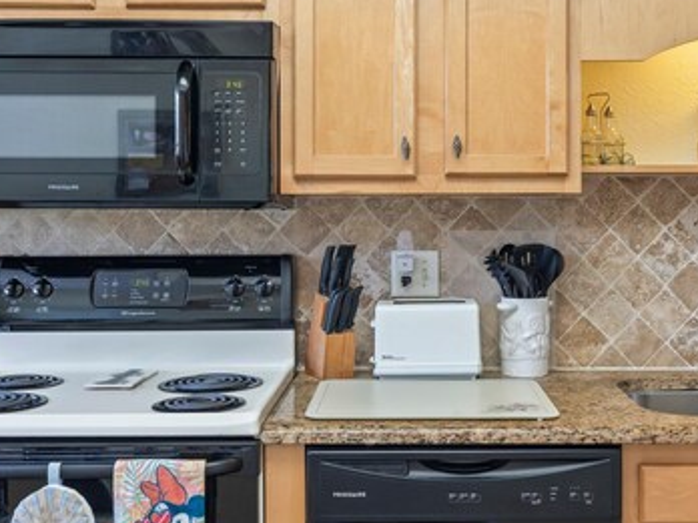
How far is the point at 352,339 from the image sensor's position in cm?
241

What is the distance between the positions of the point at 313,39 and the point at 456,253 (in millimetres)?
693

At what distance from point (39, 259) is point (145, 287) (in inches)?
11.3

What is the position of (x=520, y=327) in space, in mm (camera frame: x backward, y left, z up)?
(-2347, -429, -165)

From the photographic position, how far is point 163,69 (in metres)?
2.14

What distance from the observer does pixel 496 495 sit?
6.08 ft

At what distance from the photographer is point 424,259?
248cm

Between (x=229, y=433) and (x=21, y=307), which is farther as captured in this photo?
(x=21, y=307)

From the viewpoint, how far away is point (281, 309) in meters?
2.45

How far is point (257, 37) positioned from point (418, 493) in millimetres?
1046

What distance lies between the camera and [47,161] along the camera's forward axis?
2.18m

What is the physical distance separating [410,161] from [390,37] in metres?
0.29

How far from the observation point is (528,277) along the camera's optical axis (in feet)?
7.63

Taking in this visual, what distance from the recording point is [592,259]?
246 centimetres

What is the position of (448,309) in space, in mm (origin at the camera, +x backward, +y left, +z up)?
(-2311, -244, -117)

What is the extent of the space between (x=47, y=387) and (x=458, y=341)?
0.96 meters

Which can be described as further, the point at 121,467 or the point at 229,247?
the point at 229,247

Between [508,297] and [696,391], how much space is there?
0.53m

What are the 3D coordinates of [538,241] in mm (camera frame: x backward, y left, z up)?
(-2470, -501, 53)

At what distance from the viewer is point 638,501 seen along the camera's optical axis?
1867 millimetres
